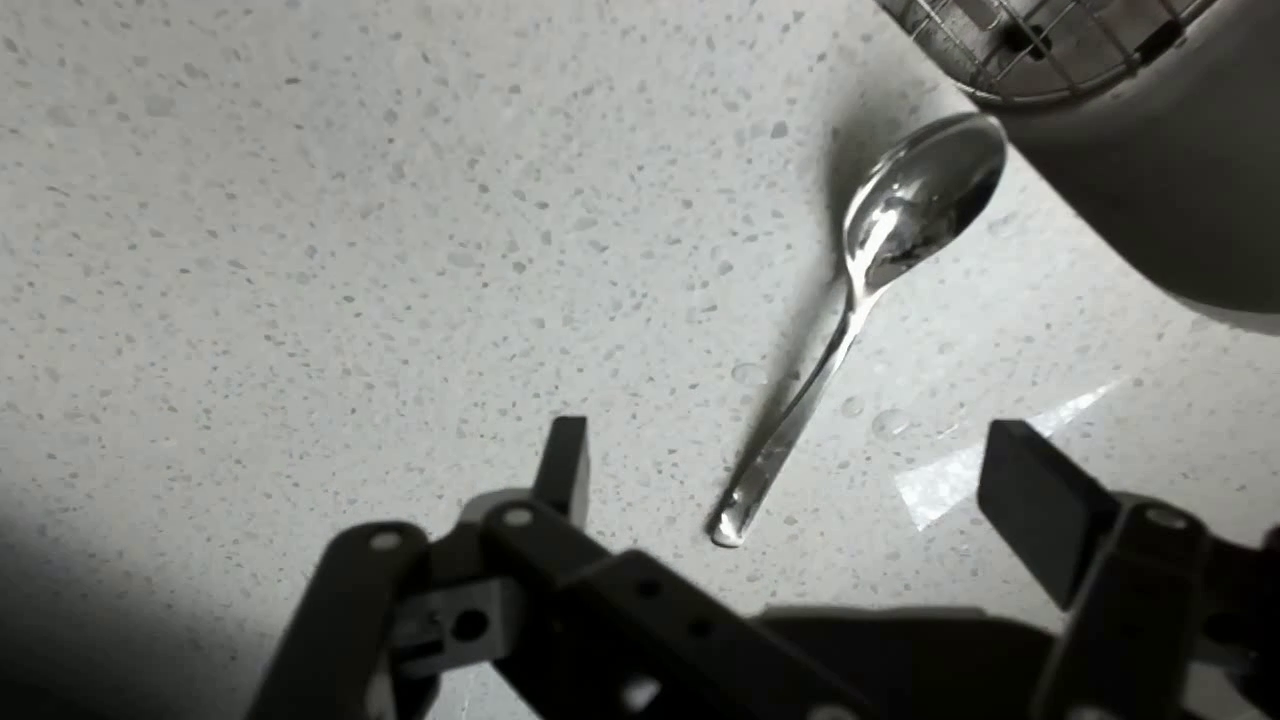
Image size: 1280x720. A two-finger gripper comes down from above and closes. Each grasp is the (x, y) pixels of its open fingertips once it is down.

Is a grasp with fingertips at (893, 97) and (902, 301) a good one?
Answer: No

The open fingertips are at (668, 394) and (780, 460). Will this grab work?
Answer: No

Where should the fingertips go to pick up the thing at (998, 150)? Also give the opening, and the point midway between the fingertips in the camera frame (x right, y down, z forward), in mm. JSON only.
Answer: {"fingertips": [[815, 148], [974, 261]], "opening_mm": 58, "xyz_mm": [68, -42, 197]}

